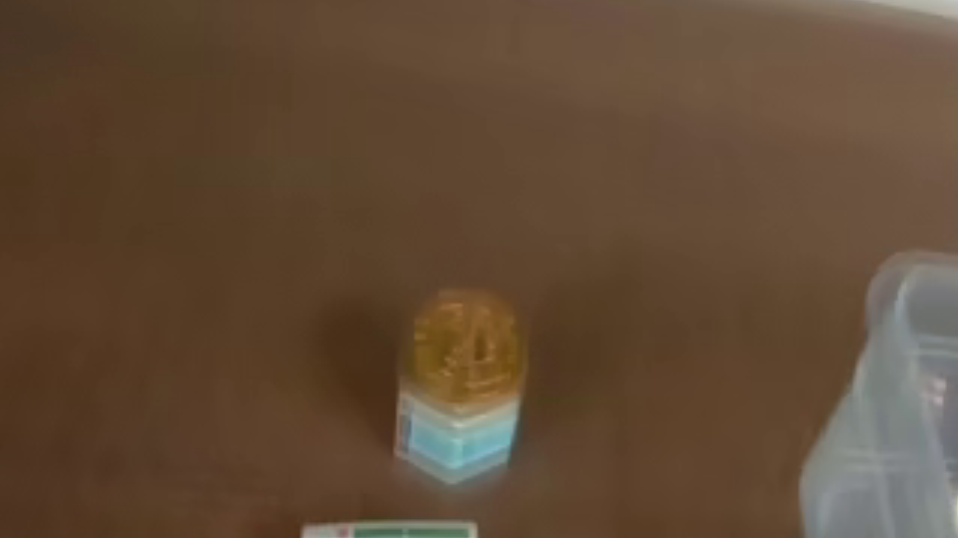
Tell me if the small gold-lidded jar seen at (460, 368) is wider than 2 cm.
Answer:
yes
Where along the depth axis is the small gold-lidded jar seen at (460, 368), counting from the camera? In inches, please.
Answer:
11.8 in from the camera.
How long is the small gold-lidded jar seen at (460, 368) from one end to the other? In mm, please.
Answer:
I'd guess 63 mm.
